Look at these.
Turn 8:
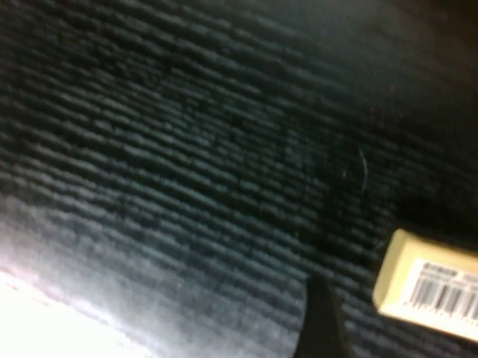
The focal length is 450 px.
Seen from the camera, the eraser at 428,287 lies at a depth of eleven centimetres.
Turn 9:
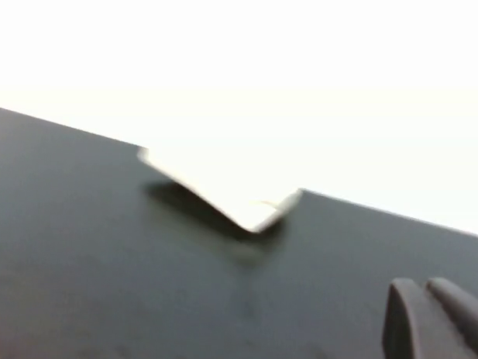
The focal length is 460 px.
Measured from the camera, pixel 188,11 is fifty-seven centimetres away.
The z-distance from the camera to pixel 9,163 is forty-nine centimetres.
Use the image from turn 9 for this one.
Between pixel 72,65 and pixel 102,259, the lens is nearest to pixel 102,259.
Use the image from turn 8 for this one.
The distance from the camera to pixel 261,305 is thirteen centimetres.
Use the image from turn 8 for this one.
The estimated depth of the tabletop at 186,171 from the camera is thirteen centimetres.
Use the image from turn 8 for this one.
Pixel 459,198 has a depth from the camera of twelve centimetres.
